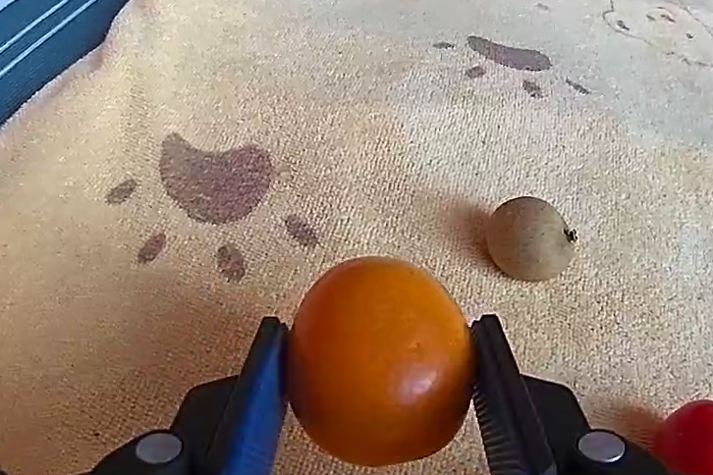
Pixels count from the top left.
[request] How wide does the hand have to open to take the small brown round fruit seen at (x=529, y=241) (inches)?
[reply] 1.1 inches
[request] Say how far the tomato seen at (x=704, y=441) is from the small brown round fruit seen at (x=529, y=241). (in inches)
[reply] 3.1 inches
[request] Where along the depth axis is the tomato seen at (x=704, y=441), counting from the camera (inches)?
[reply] 5.2 inches
